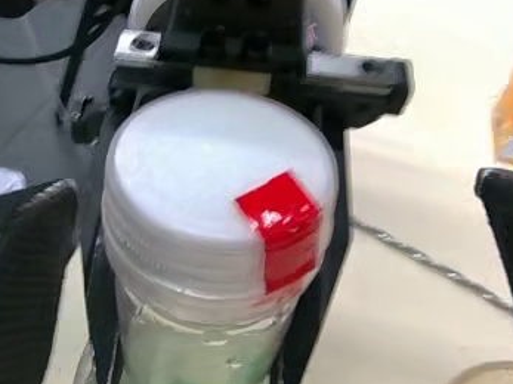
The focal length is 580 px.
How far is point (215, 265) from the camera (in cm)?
8.0
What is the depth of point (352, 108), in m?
0.146
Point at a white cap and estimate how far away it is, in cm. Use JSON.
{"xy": [184, 250], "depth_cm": 8.0}
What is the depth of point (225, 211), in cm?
8.1
